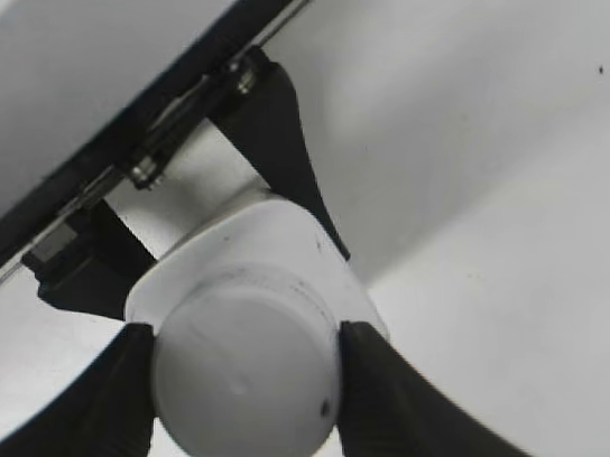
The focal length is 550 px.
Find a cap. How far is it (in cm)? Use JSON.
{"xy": [242, 386], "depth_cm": 10.2}
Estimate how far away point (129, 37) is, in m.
0.07
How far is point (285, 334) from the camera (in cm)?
10.0
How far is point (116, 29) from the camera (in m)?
0.07
